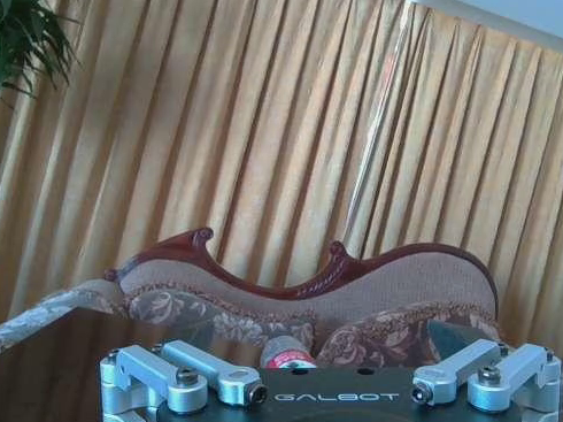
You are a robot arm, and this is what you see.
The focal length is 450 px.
Q: please estimate depth for the point at <360, 140>
A: Roughly 2.48 m.
Q: So how far away from us is the point at <432, 27> in this picture?
A: Approximately 2.55 m.
Q: How far does the point at <202, 245> lie from the point of view of this shot?
A: Somewhere near 1.91 m.
Q: Find the depth of the point at <255, 12>.
A: 2.43 m from the camera.
Q: Depth reading at the point at <77, 56>?
A: Its depth is about 2.34 m.
Q: Estimate the true distance between the point at <432, 27> and the point at <32, 265>.
A: Around 2.49 m, point to point.
